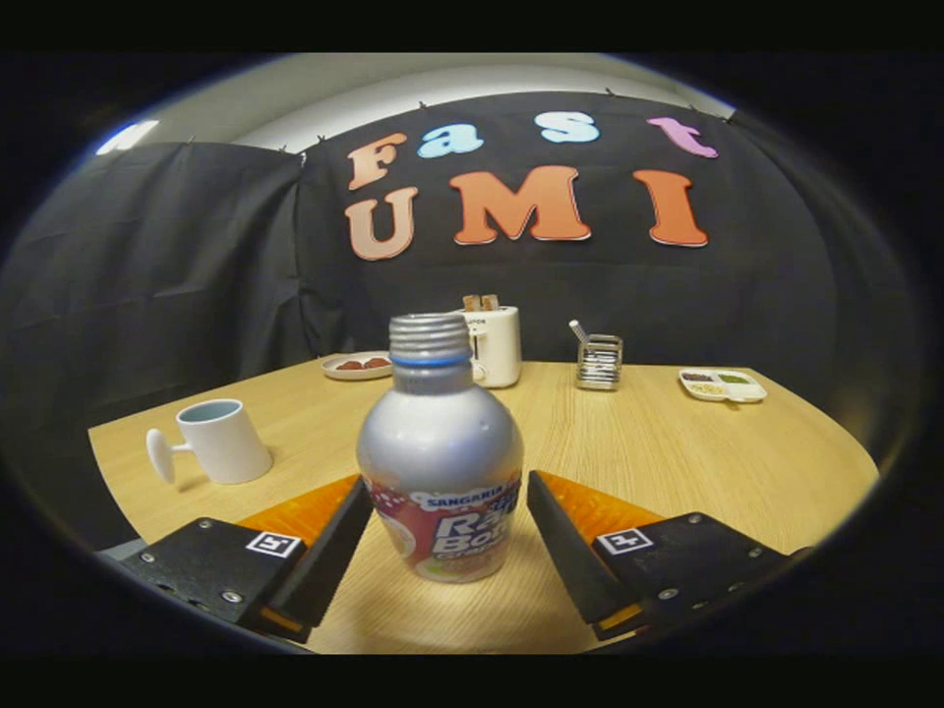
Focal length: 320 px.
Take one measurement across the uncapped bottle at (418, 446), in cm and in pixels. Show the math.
Actual span ≈ 6.2 cm
Edge pixels: (358, 443), (522, 452)
Span in the image = √((522 - 358)² + (452 - 443)²) = 164 px
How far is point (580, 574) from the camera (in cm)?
7.2
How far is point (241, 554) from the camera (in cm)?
6.1
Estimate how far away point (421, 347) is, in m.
0.11
